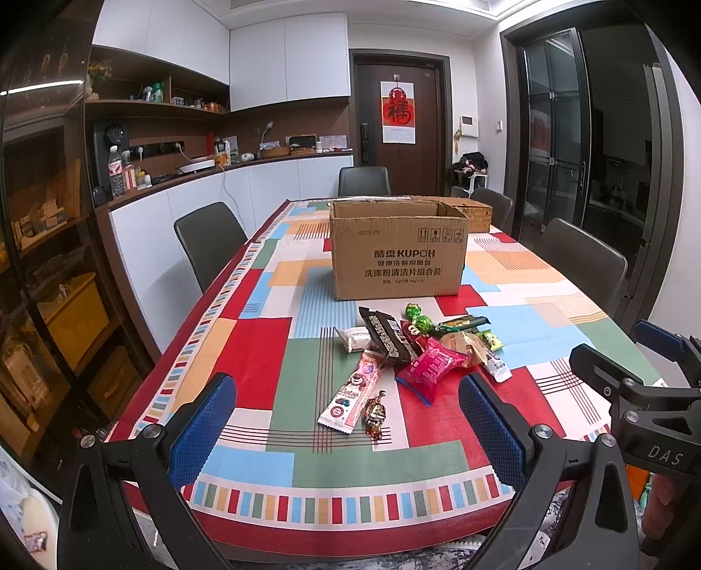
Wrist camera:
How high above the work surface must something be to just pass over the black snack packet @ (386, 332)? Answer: about 3 cm
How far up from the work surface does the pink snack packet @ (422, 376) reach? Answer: about 4 cm
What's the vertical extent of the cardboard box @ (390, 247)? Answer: about 15 cm
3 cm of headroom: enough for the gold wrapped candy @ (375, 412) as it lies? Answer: yes
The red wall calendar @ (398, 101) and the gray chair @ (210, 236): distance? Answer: about 226 cm
